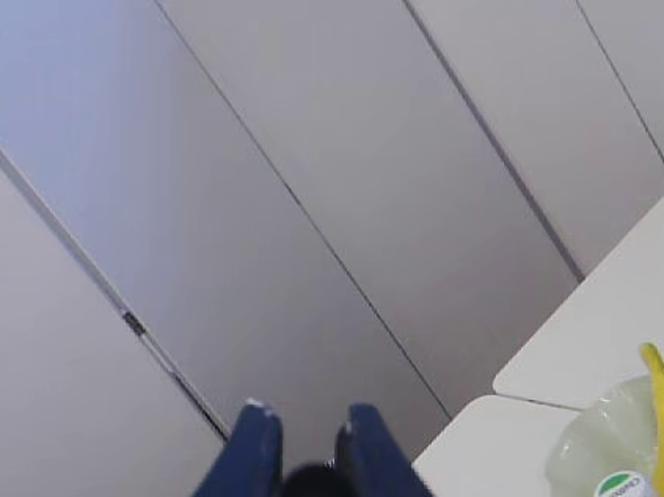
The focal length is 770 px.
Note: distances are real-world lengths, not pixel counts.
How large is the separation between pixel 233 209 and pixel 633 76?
0.724 metres

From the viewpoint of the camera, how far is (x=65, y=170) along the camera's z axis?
127.6cm

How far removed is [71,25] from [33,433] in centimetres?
68.4

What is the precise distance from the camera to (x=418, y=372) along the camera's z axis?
1610 mm

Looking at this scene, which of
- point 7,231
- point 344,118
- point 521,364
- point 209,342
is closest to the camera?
point 521,364

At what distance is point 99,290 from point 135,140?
10.61 inches

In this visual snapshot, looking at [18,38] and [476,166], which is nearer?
[18,38]

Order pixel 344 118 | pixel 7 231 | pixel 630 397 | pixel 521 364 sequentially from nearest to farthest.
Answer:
1. pixel 630 397
2. pixel 521 364
3. pixel 7 231
4. pixel 344 118

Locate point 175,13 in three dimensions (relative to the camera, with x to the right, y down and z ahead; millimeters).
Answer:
(-284, -426, 1402)

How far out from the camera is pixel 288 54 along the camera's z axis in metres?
1.477

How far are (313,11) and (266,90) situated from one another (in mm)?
179

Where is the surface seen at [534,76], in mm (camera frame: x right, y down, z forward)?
(376, -321, 1458)

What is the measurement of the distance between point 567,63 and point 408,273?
50.3 centimetres

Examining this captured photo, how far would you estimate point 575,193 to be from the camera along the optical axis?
1.573m

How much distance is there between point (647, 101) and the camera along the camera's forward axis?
1.311 metres

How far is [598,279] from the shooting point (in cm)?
105.6

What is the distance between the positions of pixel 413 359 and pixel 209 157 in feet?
1.948

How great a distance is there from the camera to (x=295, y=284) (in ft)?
4.861

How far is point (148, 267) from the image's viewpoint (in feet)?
4.373

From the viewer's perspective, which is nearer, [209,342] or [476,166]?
[209,342]

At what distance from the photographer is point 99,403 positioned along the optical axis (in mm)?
1297

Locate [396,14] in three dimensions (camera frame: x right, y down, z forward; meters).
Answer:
(0.128, -0.466, 1.555)

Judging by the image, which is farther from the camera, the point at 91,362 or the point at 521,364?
the point at 91,362
